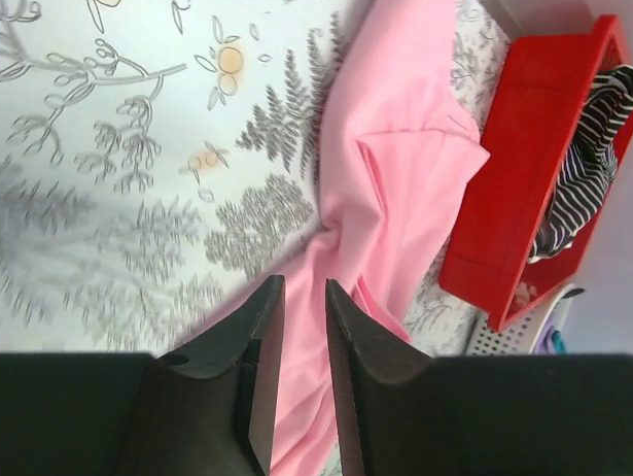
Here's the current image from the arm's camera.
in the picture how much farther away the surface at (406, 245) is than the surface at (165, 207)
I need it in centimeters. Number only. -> 16.7
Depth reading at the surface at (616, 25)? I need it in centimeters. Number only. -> 33.1
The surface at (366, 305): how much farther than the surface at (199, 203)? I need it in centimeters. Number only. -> 7.7
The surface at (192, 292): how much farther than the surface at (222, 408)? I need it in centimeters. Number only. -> 15.5
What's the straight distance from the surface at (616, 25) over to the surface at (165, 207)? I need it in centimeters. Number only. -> 38.1
